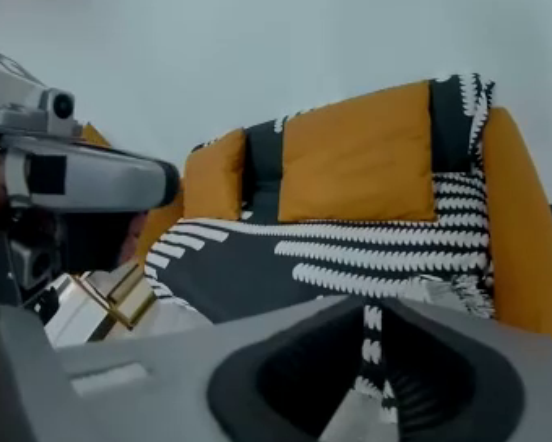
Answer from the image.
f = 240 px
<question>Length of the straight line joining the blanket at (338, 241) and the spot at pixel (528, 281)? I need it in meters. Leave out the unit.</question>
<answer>0.446</answer>
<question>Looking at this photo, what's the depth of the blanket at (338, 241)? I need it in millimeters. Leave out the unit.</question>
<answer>618</answer>
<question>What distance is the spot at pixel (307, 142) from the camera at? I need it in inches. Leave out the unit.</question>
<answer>29.1</answer>
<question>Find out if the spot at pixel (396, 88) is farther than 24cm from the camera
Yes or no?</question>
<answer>yes</answer>
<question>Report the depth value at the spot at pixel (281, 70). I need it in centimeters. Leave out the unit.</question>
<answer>80.4</answer>
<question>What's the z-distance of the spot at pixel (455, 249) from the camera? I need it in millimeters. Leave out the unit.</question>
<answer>406</answer>
